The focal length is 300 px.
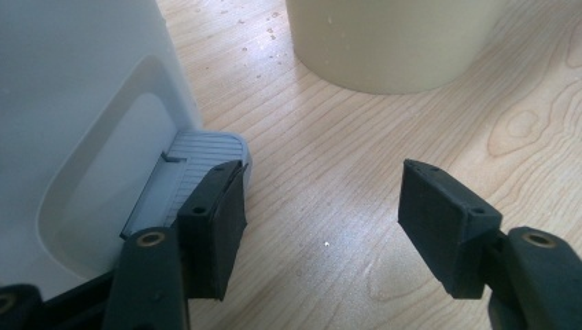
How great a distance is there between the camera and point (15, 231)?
2.80 inches

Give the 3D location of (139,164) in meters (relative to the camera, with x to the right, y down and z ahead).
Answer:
(-0.061, 0.000, 0.119)

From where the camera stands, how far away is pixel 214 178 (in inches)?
3.42

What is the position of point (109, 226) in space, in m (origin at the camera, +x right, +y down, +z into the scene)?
(-0.066, 0.022, 0.106)

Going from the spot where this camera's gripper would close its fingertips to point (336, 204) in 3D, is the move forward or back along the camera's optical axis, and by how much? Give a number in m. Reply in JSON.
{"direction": "forward", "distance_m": 0.033}

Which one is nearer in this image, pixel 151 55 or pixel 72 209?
pixel 72 209

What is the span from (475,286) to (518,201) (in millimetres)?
96

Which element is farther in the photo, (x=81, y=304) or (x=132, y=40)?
(x=132, y=40)

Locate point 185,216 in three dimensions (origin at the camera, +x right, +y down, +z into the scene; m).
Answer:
(-0.024, 0.012, 0.069)

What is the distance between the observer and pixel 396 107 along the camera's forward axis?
18.2 centimetres

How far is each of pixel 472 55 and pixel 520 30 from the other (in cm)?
6.9

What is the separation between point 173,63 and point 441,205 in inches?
4.54

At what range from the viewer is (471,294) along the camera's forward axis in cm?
7.2

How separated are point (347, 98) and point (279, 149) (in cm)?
5.9

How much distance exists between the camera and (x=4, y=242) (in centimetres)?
6.9

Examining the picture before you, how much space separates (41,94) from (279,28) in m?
0.204

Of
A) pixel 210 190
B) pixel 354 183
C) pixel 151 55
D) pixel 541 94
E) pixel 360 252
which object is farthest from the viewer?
pixel 541 94

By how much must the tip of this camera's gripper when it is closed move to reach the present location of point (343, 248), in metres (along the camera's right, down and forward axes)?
(0.014, 0.030, 0.020)

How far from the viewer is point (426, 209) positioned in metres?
0.084

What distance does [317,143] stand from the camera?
17.0 centimetres

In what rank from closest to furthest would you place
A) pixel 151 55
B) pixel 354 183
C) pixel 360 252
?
pixel 151 55 < pixel 360 252 < pixel 354 183

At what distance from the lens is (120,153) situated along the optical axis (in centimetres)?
10.7

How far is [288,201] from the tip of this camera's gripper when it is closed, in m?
0.039

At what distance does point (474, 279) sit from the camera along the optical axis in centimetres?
7.1

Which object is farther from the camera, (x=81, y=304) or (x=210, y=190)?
(x=210, y=190)

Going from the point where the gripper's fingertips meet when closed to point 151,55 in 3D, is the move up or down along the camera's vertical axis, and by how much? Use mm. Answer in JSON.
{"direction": "up", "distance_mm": 48}

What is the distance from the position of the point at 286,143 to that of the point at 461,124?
10.2 cm
